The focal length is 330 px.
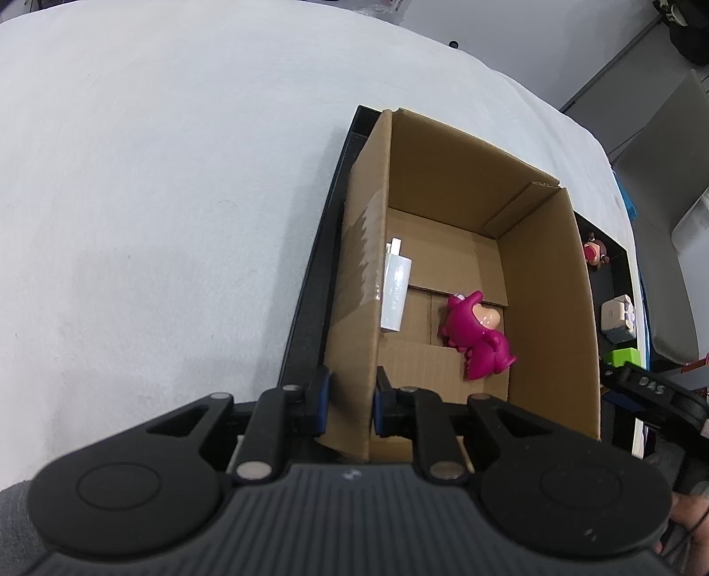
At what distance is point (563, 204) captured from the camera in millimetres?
203

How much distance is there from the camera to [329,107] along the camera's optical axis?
29.4cm

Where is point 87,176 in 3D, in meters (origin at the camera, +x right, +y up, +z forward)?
(-0.227, 0.104, 0.202)

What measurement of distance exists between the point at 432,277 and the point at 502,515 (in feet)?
0.70

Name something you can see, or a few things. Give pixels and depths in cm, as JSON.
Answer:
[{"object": "magenta dinosaur toy", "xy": [479, 341], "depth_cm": 21.4}, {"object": "white label", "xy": [395, 293], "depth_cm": 21.2}, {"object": "open cardboard box", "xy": [550, 284], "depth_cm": 21.3}]

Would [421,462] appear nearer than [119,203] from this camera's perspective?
Yes

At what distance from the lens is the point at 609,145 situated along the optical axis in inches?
36.57

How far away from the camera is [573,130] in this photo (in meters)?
0.45

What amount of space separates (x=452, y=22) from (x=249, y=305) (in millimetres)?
1481

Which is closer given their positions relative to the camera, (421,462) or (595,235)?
(421,462)

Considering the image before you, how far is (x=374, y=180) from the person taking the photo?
0.17 metres

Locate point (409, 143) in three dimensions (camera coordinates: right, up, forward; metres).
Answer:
(0.038, 0.100, 0.199)

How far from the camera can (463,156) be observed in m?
0.20

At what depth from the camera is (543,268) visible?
221 mm

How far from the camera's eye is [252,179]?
0.801 feet

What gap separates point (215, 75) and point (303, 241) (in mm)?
222

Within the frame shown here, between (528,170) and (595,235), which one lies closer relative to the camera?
(528,170)

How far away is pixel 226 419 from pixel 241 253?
16.1 cm
